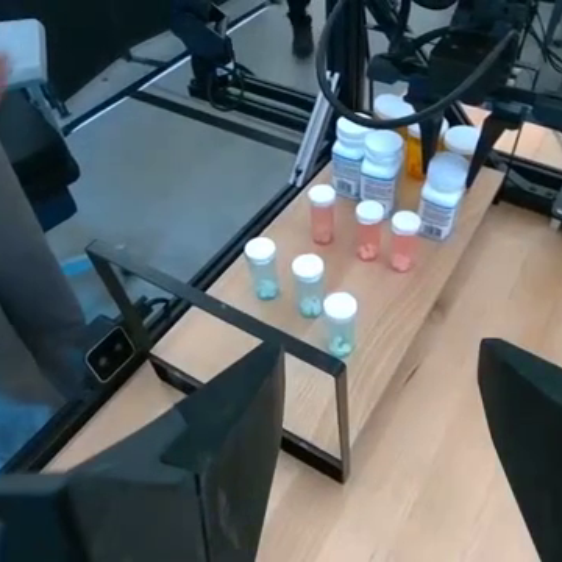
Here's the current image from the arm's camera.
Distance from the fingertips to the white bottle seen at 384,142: 429 mm.
